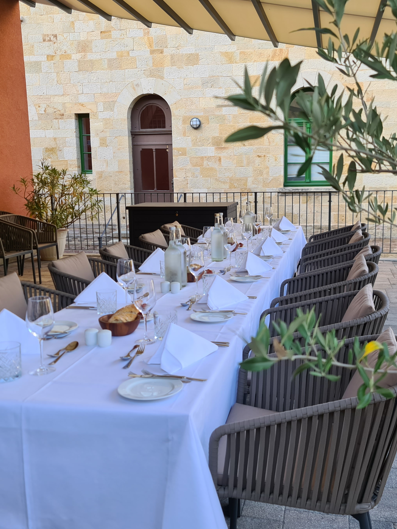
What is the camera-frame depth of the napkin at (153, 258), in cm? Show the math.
Opposite edges: (161, 248), (141, 271)
Real size parallel to the image plane: about 17.6 cm
Size in pixels = sqrt((161 - 141)^2 + (271 - 248)^2) = 30 px
Focal length: about 560 px
Depth = focal length * real size / size in pixels = 560 * 17.6 / 30 = 328.5 cm
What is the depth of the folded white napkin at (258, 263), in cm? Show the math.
Opposite edges: (245, 267), (272, 267)
Real size parallel to the image plane: about 15.9 cm
Size in pixels = 272 - 245 = 27 px
Depth = focal length * real size / size in pixels = 560 * 15.9 / 27 = 329.8 cm
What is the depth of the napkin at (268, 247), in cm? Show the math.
Opposite edges: (252, 251), (283, 253)
Real size parallel to the image plane: about 21.6 cm
Size in pixels = sqrt((283 - 252)^2 + (253 - 251)^2) = 31 px
Depth = focal length * real size / size in pixels = 560 * 21.6 / 31 = 390.2 cm
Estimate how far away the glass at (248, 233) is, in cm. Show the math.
Opposite edges: (248, 223), (247, 247)
Real size parallel to the image plane: about 17.6 cm
Size in pixels = sqrt((248 - 247)^2 + (247 - 223)^2) = 24 px
Depth = focal length * real size / size in pixels = 560 * 17.6 / 24 = 410.7 cm
